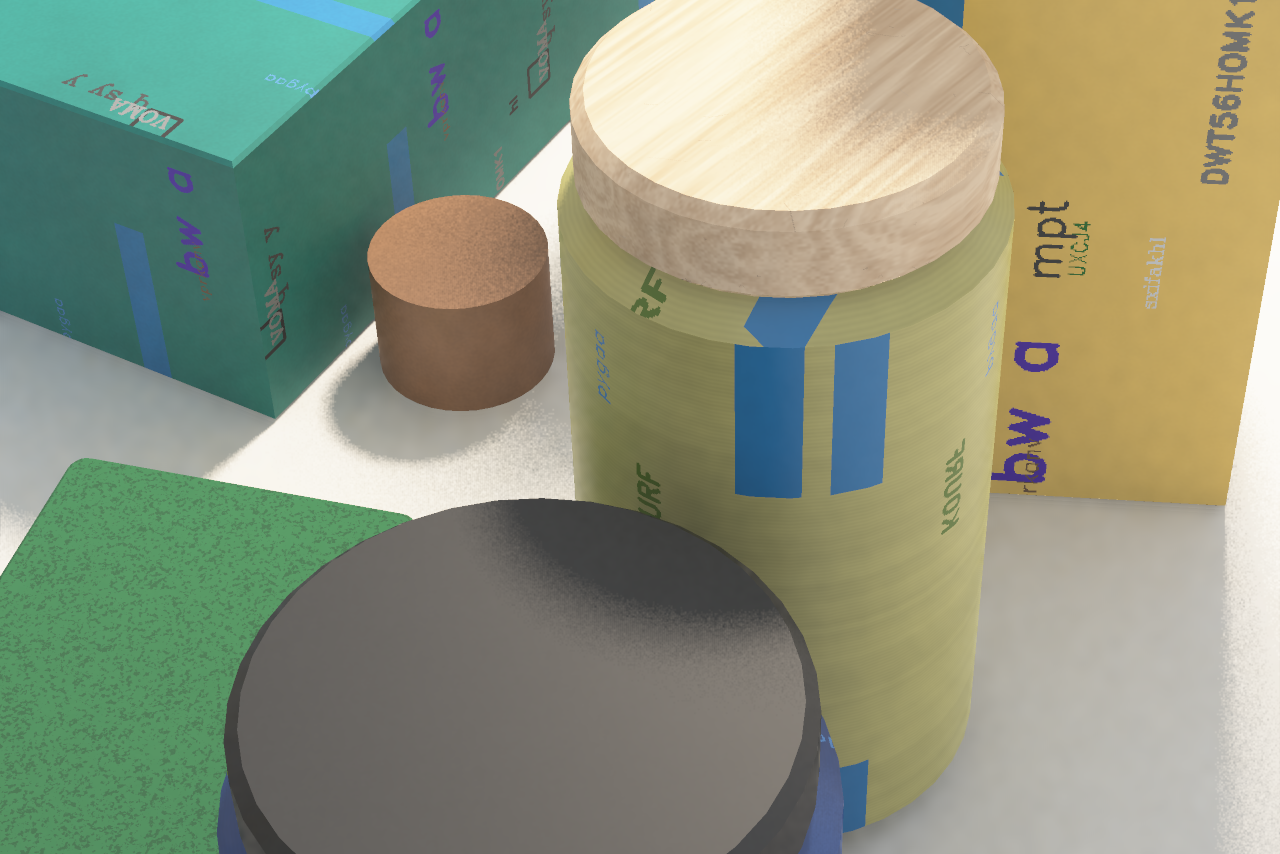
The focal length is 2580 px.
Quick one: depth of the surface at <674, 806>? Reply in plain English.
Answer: 0.318 m or so.
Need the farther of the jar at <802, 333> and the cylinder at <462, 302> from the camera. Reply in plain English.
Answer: Probably the cylinder.
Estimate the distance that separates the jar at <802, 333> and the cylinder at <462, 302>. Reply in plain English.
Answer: 0.155 m
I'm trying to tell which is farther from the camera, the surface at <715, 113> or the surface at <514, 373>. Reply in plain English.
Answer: It would be the surface at <514, 373>.
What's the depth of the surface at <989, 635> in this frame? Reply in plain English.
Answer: Estimated at 0.465 m.
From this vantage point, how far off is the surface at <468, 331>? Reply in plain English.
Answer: Approximately 0.499 m.
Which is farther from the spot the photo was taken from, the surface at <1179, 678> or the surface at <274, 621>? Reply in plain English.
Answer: Farther: the surface at <1179, 678>
